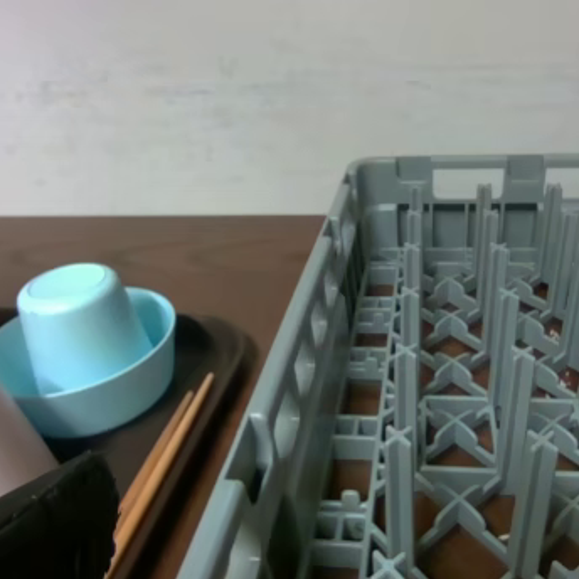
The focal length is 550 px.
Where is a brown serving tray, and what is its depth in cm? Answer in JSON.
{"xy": [214, 347], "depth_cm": 39.8}
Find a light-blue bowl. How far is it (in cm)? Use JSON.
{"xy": [76, 413], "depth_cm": 32.1}
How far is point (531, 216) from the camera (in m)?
0.459
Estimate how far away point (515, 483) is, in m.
0.273
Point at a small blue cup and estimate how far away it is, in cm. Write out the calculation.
Position in the image: (86, 339)
Endpoints: (55, 268), (100, 380)
Size in pixels = √((100 − 55)² + (380 − 268)²) = 121 px
Actual size ≈ 7.3 cm
Depth = focal length × actual size / size in pixels = 550 × 7.3 / 121 = 33.2 cm
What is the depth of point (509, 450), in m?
0.269
